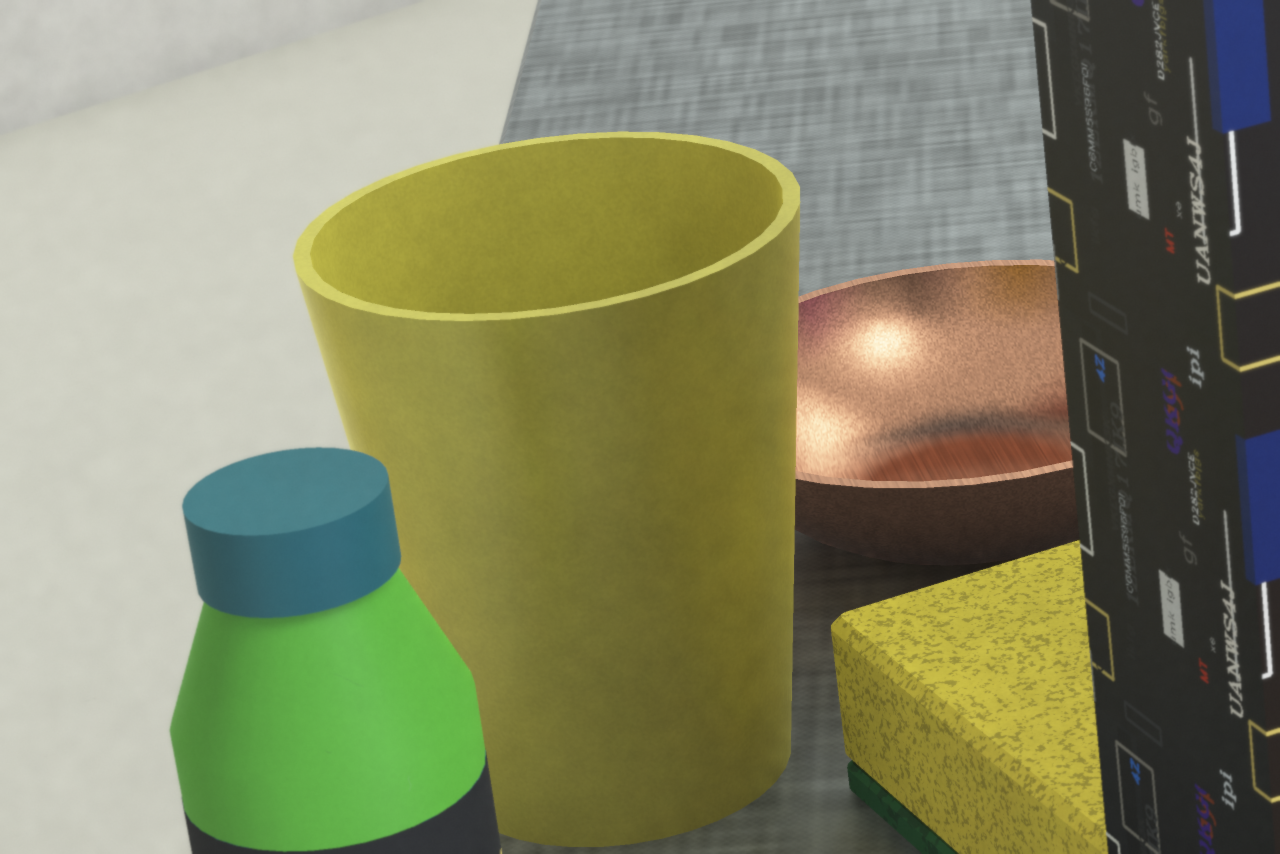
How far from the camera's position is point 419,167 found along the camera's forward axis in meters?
0.76

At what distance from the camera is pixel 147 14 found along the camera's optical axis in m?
3.95

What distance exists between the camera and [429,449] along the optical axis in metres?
0.70

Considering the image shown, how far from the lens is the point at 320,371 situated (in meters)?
3.26

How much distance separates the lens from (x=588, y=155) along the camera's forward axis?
76.1 centimetres

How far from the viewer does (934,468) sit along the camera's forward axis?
857mm

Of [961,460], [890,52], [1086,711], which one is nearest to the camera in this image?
[1086,711]

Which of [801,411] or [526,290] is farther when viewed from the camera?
[801,411]

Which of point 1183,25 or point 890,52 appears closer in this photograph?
point 1183,25

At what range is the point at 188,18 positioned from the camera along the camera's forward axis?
3973 millimetres

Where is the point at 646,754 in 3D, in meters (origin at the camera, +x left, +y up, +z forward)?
(-0.001, -0.057, 0.728)

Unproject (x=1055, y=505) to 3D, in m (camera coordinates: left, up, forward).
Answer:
(-0.078, -0.015, 0.790)

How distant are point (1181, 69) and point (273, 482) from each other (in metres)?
0.15

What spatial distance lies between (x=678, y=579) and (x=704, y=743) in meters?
0.04

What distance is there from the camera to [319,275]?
72.7 cm

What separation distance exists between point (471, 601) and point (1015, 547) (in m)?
0.13

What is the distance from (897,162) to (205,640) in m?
0.46
